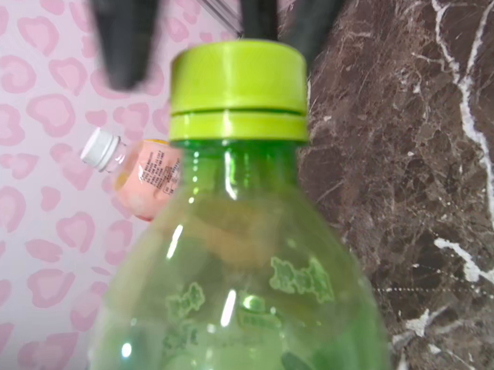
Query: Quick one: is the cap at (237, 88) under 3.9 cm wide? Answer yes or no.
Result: yes
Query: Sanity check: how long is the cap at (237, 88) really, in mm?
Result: around 27 mm
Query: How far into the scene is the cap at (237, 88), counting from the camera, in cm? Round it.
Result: It's 6 cm away.
